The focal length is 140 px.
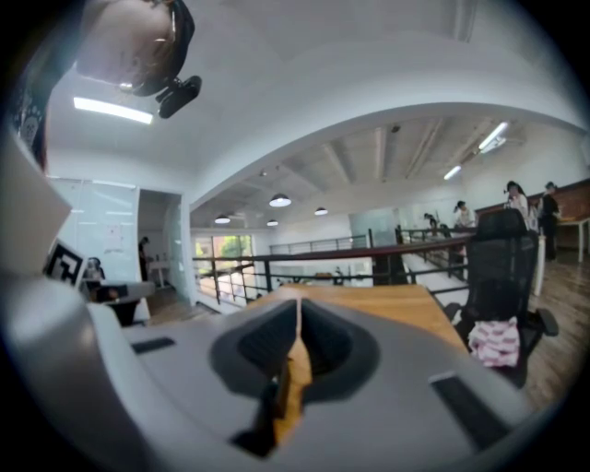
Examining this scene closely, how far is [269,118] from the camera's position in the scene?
1.428 meters

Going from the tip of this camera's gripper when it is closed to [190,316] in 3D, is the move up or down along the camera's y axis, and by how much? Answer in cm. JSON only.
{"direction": "down", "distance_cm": 139.7}

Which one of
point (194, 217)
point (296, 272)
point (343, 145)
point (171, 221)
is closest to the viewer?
point (171, 221)

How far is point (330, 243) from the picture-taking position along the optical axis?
659.6 cm

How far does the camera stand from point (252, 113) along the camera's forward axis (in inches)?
63.26

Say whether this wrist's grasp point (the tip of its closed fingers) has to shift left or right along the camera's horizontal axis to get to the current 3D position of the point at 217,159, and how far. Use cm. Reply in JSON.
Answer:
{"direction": "left", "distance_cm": 139.4}

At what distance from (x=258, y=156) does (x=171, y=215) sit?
276.8cm

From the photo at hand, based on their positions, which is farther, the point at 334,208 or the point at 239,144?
the point at 334,208

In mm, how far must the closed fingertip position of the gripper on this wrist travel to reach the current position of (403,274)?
1211

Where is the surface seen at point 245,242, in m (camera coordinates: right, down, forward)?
(-2.776, 0.565, 6.896)

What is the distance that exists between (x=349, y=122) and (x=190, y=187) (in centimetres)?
308.5

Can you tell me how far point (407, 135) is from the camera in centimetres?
272.9

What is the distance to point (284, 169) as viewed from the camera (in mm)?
4387

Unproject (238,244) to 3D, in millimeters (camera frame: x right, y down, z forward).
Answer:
(-3037, 636, 6556)

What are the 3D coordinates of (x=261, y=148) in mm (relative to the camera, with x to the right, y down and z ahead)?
(-450, -991, 1472)

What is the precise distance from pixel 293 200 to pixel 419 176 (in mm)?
6217

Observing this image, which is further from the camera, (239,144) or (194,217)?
(194,217)

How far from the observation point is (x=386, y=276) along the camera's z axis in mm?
975

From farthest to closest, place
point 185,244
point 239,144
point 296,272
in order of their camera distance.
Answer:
point 296,272, point 185,244, point 239,144

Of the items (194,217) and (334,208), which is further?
(334,208)

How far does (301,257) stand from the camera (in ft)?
4.375

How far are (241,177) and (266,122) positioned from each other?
2.708 feet

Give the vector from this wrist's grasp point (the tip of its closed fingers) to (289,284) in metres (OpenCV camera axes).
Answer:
(-0.070, 0.389, 1.014)

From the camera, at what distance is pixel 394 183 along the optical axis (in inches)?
210.92

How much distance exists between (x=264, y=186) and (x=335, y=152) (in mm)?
2967

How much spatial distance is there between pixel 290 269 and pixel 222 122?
6433mm

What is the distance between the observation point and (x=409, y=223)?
5.065 meters
